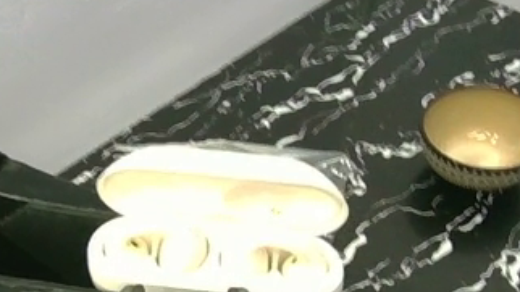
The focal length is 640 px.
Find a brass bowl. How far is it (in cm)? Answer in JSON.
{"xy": [490, 134], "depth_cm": 59.2}
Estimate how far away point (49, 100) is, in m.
0.69
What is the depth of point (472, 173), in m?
0.54
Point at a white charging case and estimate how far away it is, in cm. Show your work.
Pixel: (226, 220)
Edge pixels: (104, 200), (339, 257)
Apparent size = √((339 − 104)² + (257 − 200)²) = 242 px
Real size ≈ 6.5 cm
Distance from the camera = focal length × real size ÷ apparent size = 640 × 6.5 ÷ 242 = 17.2 cm
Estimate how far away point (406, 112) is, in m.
0.67
